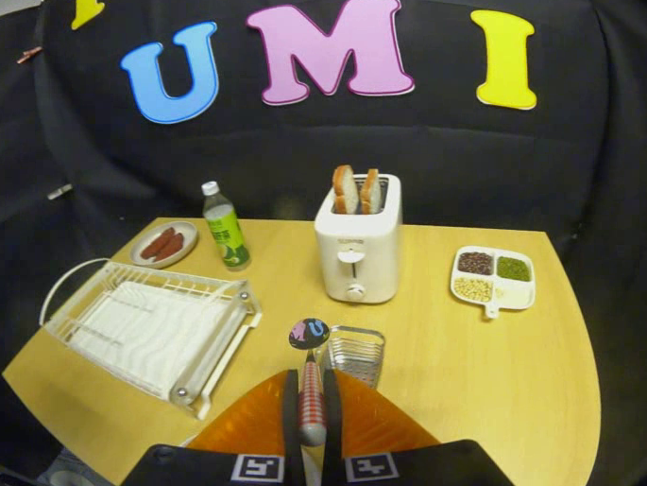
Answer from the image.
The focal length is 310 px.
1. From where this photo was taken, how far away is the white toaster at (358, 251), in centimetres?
42.6
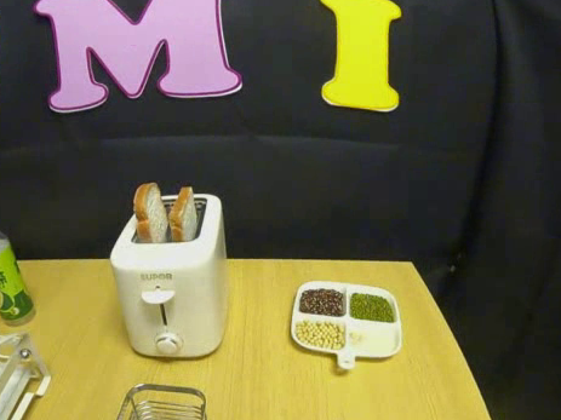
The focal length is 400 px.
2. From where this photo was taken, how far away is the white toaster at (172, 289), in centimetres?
39.9
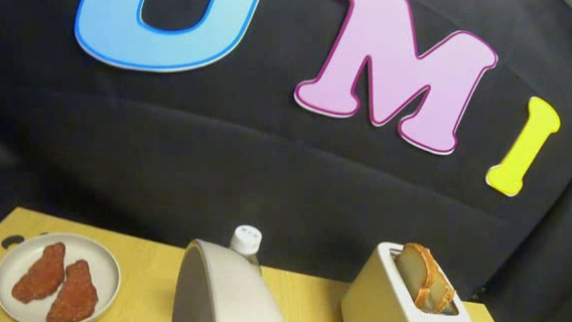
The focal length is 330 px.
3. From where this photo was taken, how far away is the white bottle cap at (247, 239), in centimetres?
31.2
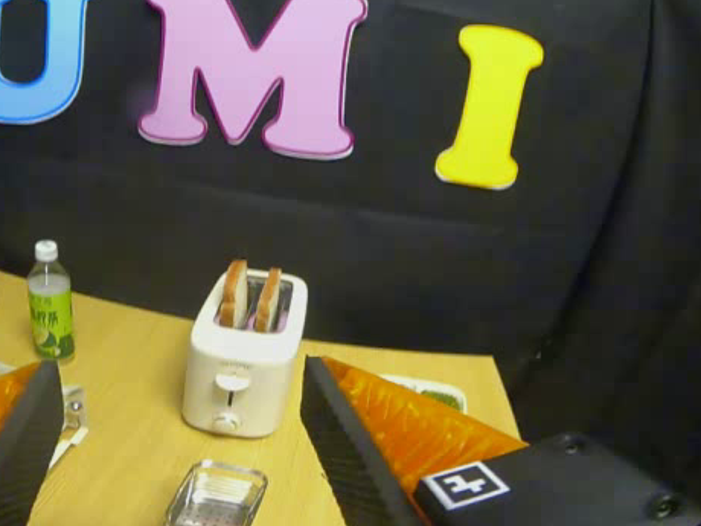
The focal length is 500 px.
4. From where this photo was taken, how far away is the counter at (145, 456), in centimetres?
49.7
